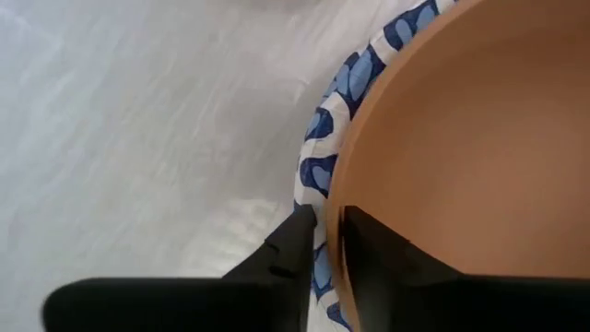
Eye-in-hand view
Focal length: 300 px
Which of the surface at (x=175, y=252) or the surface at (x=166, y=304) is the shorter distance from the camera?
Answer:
The surface at (x=166, y=304)
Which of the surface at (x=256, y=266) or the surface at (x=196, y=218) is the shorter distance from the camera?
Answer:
The surface at (x=256, y=266)
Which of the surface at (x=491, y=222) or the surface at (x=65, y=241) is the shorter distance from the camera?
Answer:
The surface at (x=491, y=222)
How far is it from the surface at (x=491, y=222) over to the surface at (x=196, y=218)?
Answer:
153 mm
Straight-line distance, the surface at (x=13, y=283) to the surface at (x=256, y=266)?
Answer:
188 mm
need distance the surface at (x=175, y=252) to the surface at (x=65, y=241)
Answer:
60 mm
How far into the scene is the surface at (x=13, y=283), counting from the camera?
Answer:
167 mm
